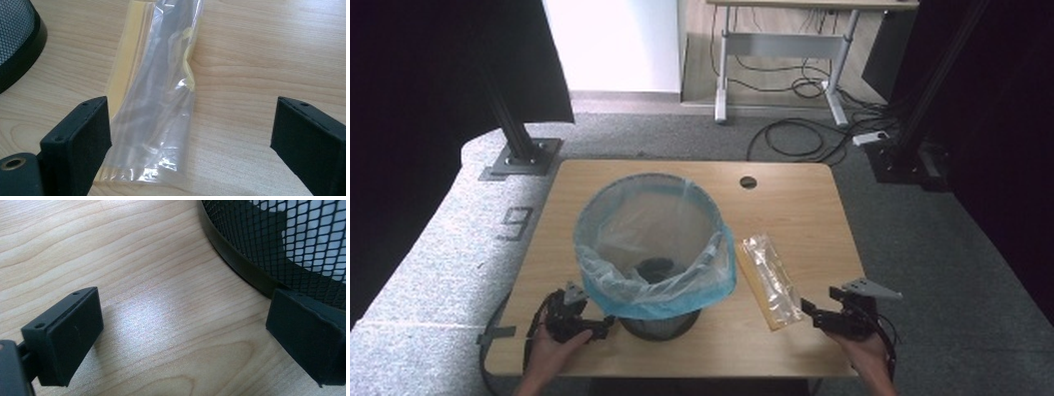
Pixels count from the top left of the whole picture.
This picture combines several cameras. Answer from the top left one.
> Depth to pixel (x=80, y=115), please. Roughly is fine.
It's about 3 inches away.
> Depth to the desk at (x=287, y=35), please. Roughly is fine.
It's about 9 inches away.
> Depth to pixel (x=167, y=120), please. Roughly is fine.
It's about 7 inches away.
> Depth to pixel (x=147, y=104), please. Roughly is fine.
It's about 8 inches away.
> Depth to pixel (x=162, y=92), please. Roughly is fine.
It's about 8 inches away.
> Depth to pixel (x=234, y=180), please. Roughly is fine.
It's about 6 inches away.
